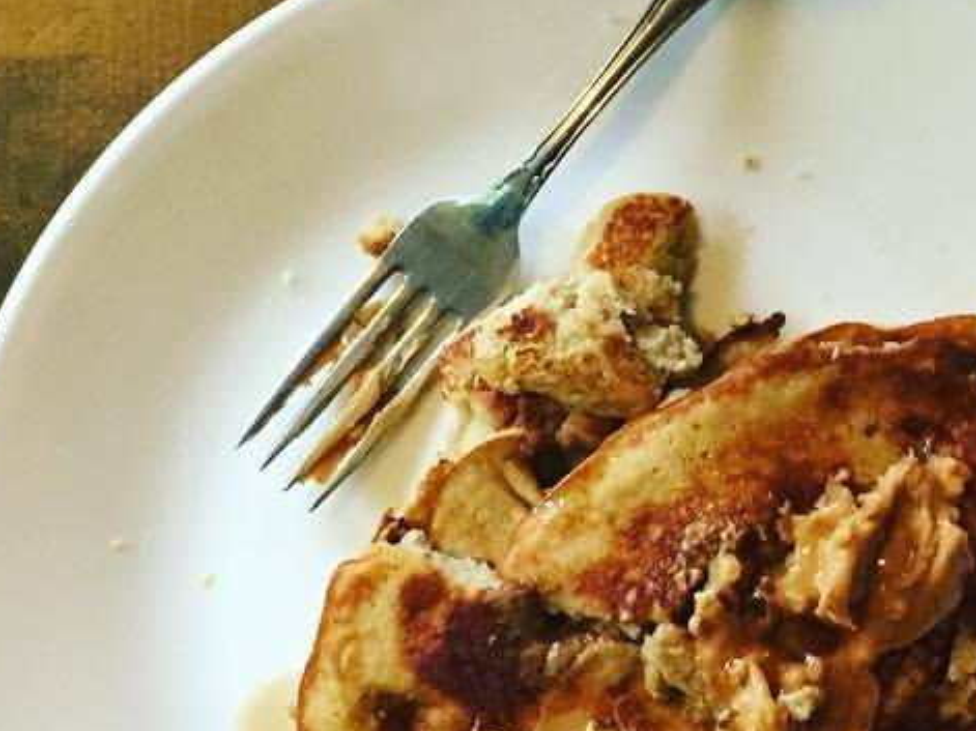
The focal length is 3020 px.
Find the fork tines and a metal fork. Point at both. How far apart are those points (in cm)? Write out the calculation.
Fork tines: pixel (359, 375), depth ≈ 48.6 cm
Metal fork: pixel (485, 226), depth ≈ 48.4 cm
Offset across the image ≈ 3.2 cm
Depth offset = 48.6 − 48.4 = 0.2 cm
Straight-line distance = √(offset across the image² + depth offset²) = √(3.2² + 0.2²) = 3.2 cm
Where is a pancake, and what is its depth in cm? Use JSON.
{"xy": [682, 636], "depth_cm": 46.9}
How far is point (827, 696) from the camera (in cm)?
46.7
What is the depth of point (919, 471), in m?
0.474
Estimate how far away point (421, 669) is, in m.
0.471
